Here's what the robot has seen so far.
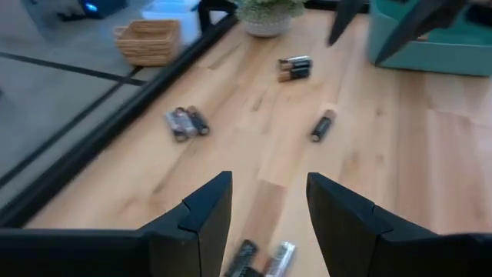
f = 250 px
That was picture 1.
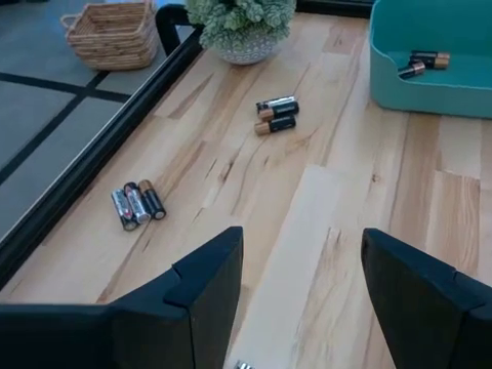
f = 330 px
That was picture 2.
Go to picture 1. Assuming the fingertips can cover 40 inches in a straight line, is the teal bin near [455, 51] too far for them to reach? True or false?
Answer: False.
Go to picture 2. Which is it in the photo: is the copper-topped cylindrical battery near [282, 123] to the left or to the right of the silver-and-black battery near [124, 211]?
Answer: right
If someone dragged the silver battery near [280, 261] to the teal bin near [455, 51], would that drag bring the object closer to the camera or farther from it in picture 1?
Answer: farther
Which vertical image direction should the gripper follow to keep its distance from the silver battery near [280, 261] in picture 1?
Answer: up
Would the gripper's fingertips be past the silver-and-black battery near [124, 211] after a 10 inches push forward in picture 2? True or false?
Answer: True.
